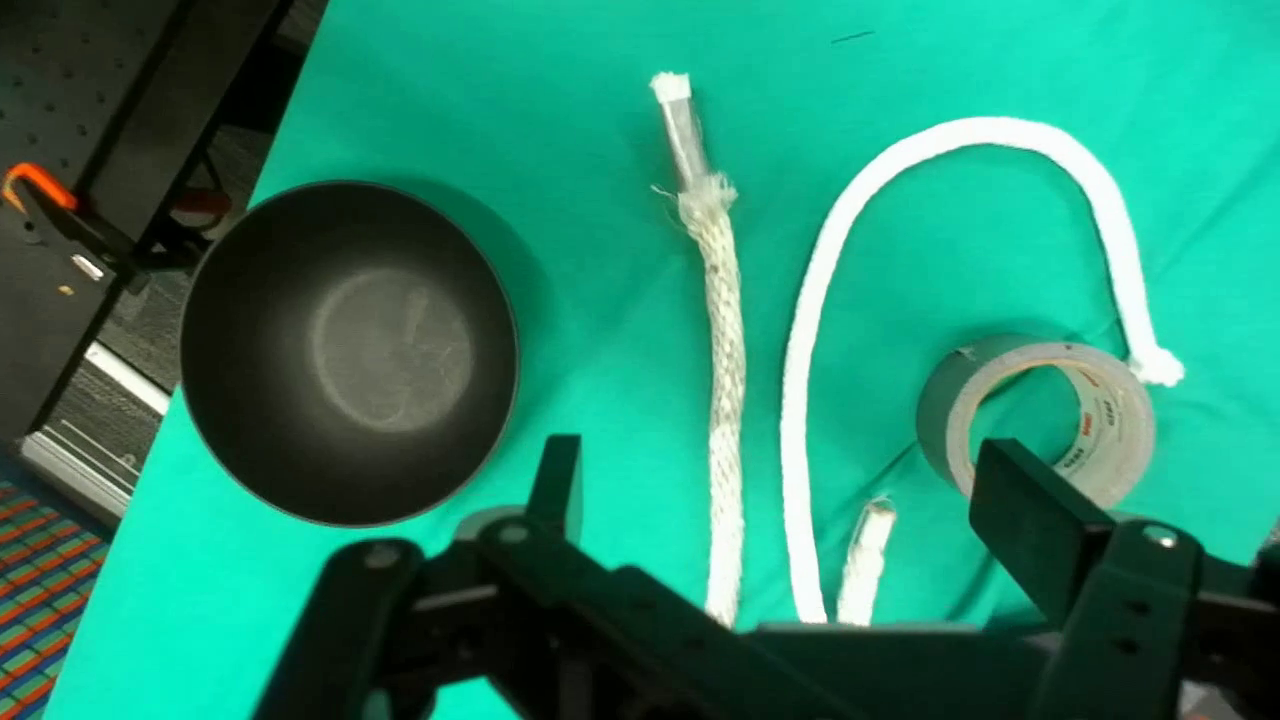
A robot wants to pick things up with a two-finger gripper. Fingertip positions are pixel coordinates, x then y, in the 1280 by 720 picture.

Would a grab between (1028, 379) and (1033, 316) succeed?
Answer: Yes

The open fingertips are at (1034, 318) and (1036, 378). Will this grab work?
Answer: Yes

